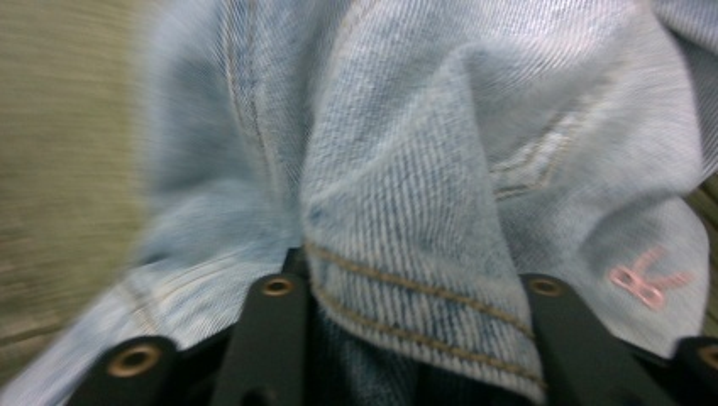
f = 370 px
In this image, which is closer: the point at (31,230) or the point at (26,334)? The point at (26,334)
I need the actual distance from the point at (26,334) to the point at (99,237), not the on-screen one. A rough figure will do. 45 mm
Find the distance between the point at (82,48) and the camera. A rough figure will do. 184 mm
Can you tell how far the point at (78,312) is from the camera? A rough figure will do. 162 mm
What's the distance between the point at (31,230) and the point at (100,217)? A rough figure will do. 33 mm
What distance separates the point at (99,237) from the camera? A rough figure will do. 169 mm
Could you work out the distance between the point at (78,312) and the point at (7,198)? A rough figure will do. 67 mm
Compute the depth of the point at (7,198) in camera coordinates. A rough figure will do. 173 mm
